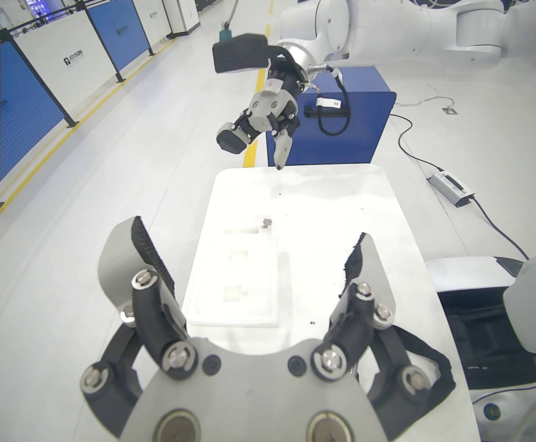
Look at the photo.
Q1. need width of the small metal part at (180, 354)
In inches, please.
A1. 0.4

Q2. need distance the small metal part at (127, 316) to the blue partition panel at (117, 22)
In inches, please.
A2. 201.4

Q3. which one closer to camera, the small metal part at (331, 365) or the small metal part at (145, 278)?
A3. small metal part at (331, 365)

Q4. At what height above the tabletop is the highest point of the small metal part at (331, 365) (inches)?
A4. 16.1

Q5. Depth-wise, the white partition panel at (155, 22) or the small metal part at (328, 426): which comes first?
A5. small metal part

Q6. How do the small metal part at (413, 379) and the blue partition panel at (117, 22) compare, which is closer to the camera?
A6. small metal part

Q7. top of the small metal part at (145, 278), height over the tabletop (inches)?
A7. 16.0

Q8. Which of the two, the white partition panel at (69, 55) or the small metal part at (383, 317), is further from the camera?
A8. white partition panel

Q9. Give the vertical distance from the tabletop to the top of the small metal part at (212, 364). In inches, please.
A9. 16.1

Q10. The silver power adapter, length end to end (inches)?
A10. 11.1

